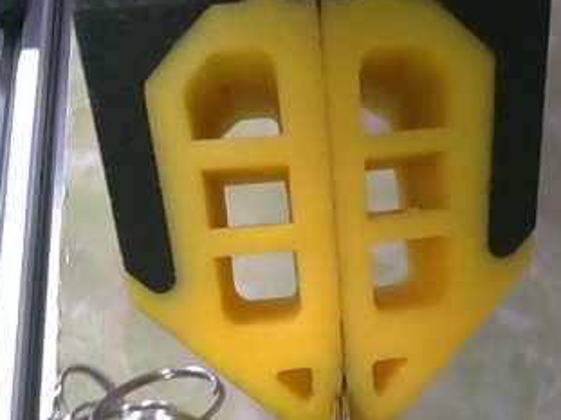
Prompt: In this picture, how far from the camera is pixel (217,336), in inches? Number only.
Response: 3.5

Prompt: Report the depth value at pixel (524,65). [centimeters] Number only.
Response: 7.9

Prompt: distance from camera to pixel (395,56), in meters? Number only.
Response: 0.080

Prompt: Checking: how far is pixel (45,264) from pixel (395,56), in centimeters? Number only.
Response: 23.9

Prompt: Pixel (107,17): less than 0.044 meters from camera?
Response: no

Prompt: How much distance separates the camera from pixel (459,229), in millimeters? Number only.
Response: 86

